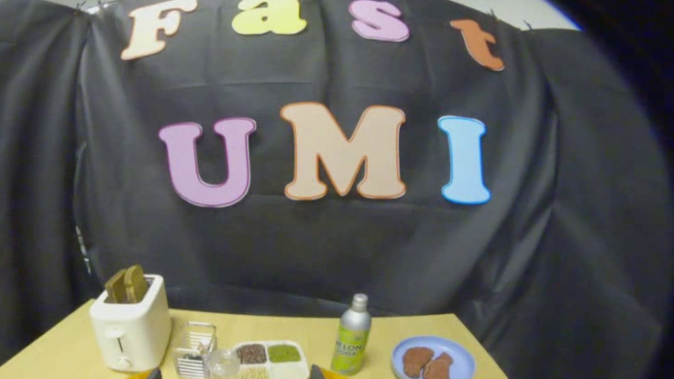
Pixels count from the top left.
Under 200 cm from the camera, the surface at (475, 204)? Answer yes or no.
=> Yes
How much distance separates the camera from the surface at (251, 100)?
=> 85.8 cm
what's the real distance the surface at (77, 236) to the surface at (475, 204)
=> 134.4 cm
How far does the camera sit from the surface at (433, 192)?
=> 94.5 cm
